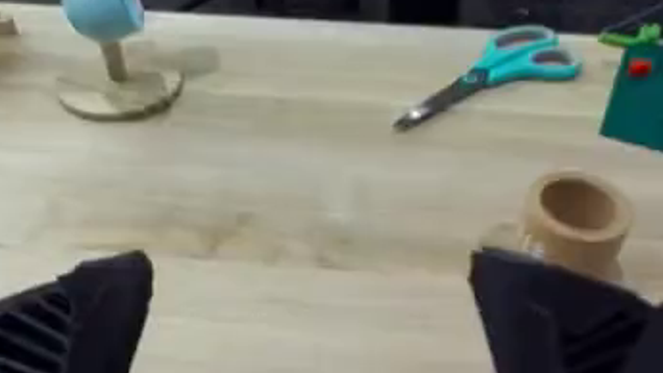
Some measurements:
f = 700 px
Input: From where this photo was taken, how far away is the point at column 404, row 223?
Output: About 0.468 metres from the camera.
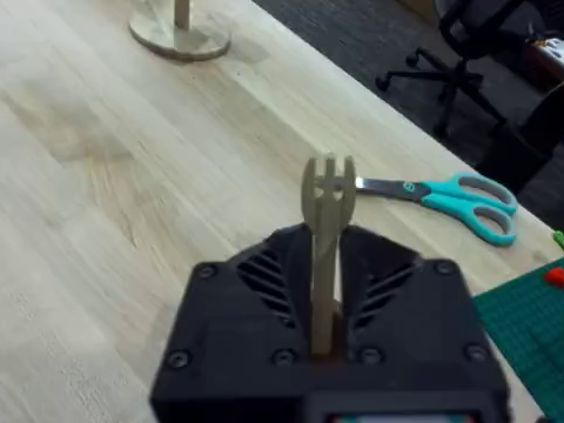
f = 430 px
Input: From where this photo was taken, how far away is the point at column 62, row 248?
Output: About 0.279 metres from the camera.
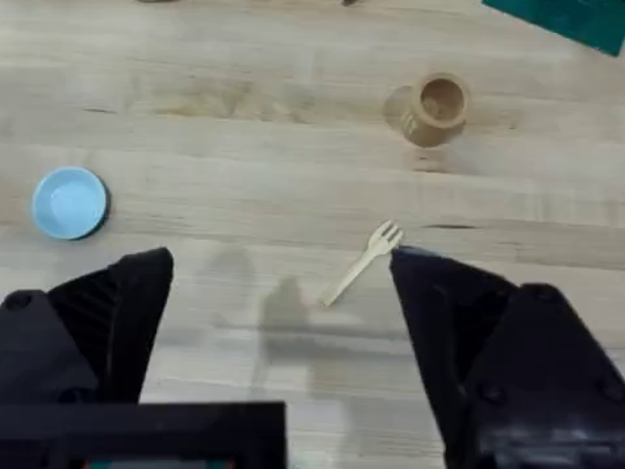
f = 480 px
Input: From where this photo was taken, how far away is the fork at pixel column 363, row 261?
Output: About 0.508 metres from the camera.
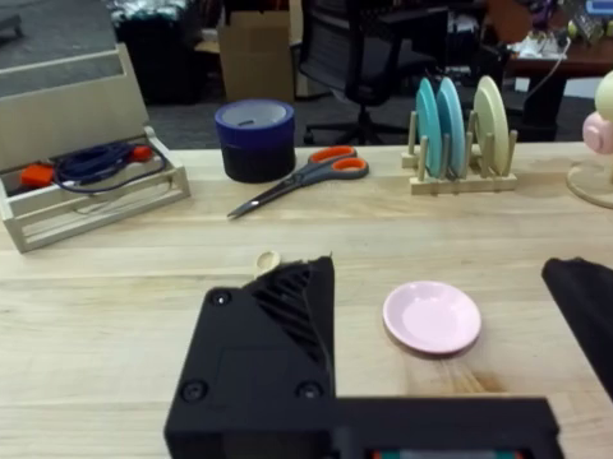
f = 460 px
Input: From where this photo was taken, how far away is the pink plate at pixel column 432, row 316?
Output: About 0.384 metres from the camera.
